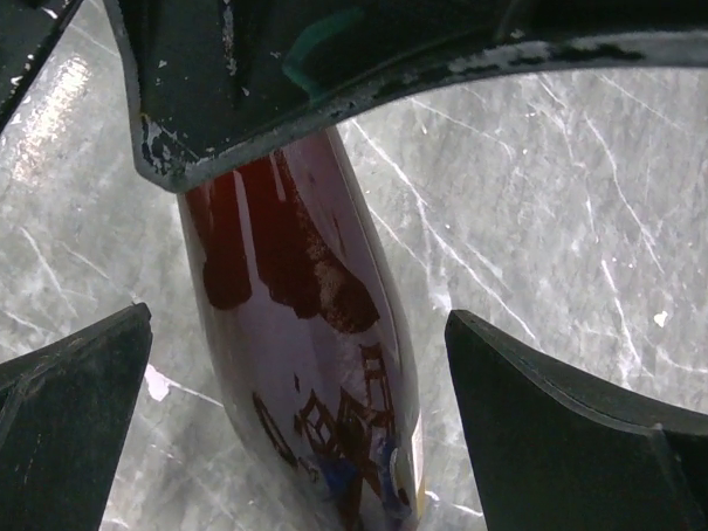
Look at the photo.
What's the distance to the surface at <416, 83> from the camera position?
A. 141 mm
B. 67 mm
B.

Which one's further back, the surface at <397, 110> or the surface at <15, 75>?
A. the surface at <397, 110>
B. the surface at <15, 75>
A.

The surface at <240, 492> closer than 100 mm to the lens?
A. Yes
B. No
B.

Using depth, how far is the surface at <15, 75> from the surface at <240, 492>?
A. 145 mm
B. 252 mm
B.

